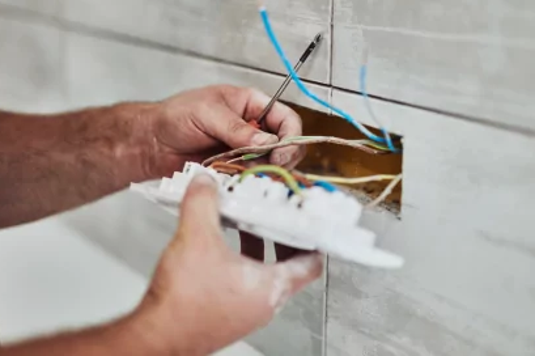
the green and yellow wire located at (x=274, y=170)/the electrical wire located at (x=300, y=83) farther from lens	electrical wire
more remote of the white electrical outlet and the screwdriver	screwdriver
